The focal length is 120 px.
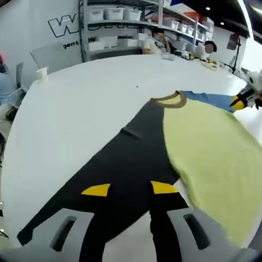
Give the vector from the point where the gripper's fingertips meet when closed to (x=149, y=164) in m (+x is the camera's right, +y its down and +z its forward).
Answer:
(0.037, 0.006, 0.068)

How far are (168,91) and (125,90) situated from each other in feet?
0.48

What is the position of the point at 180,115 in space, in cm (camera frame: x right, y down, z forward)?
(13.0, -4.1, 28.3)

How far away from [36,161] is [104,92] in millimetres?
288

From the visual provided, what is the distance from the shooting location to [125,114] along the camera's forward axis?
0.28m

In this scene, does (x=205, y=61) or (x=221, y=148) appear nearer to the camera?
(x=221, y=148)

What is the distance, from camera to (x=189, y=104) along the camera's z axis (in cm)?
32.2

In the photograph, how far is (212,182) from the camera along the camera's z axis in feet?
0.53

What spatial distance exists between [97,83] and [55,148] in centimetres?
30.9

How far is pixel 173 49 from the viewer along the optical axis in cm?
207.0

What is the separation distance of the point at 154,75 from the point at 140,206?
51.1 cm

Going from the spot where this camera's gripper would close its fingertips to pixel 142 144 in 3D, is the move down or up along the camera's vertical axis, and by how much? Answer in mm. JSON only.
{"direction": "up", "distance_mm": 25}

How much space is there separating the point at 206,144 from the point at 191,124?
0.07m

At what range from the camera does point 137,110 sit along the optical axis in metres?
0.29

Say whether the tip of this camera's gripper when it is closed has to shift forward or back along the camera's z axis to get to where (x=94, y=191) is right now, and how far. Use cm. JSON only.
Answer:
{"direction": "back", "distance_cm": 3.7}

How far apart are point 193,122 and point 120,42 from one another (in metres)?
2.40

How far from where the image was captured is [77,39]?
5.131 feet

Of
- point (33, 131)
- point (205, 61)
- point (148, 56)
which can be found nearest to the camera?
point (33, 131)

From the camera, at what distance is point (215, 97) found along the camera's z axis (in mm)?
391

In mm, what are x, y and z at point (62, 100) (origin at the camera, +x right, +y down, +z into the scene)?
(-231, -103, 333)

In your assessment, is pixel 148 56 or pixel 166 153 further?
pixel 148 56

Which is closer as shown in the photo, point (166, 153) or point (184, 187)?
point (184, 187)

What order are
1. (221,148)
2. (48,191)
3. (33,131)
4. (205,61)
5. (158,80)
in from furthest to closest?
(205,61) → (158,80) → (33,131) → (221,148) → (48,191)

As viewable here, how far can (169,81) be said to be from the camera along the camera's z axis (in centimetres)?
44.4

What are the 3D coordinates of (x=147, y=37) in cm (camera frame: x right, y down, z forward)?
(34.9, -188.6, 175.9)

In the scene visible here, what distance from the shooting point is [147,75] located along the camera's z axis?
48.5 cm

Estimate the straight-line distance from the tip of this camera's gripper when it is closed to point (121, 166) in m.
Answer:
0.07
